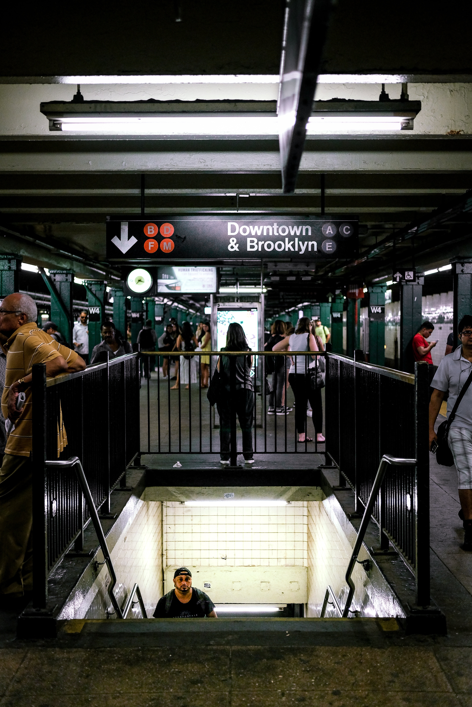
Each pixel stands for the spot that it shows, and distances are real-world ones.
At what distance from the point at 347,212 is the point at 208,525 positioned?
18.5ft

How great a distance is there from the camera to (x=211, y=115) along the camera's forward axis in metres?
4.24

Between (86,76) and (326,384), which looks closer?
(86,76)

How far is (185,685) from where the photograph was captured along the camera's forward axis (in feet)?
8.87

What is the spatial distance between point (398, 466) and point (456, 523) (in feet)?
6.12

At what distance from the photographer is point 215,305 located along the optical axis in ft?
33.6

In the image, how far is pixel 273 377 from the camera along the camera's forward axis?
1092 cm

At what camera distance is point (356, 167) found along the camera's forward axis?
634 centimetres

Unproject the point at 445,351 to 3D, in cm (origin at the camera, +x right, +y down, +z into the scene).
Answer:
(607, -4, 1700)

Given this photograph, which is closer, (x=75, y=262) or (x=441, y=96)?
(x=441, y=96)

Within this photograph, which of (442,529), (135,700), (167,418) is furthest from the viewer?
(167,418)

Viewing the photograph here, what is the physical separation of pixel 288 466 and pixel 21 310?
3.99 meters

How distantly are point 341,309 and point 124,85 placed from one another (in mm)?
23923

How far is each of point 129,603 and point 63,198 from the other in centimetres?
637

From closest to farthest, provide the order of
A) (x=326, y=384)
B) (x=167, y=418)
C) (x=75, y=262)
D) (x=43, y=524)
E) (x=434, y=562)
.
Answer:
(x=43, y=524), (x=434, y=562), (x=326, y=384), (x=167, y=418), (x=75, y=262)

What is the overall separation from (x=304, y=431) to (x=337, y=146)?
397 cm

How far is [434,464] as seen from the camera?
755 cm

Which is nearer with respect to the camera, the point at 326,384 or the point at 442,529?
the point at 442,529

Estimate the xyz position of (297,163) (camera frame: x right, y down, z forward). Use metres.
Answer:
(0.33, -1.03, 3.17)

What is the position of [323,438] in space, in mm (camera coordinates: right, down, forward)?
(1244, 1215, 8328)

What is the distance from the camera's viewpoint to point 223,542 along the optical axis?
7996 mm

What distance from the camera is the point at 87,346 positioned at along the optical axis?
53.5 feet

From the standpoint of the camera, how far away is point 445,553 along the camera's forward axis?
14.5 feet
